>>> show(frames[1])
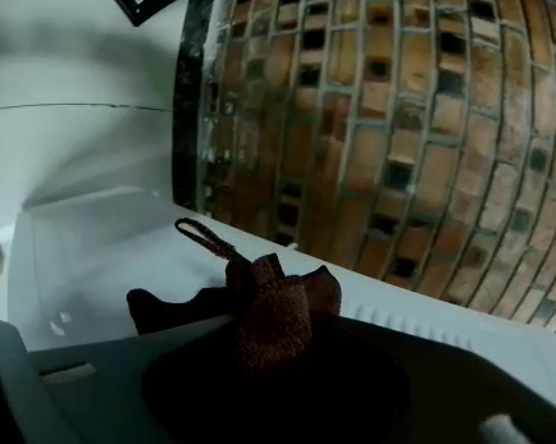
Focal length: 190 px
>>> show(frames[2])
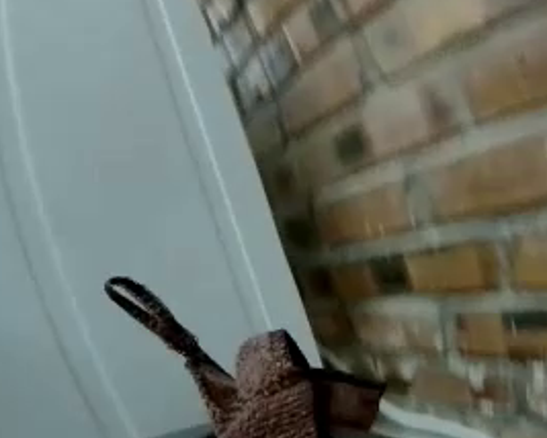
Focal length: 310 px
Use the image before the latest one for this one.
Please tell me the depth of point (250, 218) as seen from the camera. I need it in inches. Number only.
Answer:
17.4
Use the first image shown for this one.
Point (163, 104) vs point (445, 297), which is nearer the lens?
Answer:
point (445, 297)
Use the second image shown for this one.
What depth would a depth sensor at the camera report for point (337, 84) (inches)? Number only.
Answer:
10.2
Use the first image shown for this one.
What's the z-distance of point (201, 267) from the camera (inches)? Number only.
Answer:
7.4
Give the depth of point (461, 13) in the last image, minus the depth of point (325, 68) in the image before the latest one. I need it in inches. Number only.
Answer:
-4.1
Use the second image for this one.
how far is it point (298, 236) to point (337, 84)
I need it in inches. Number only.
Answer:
6.3
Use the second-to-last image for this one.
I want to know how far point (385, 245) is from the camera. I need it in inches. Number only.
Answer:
12.6
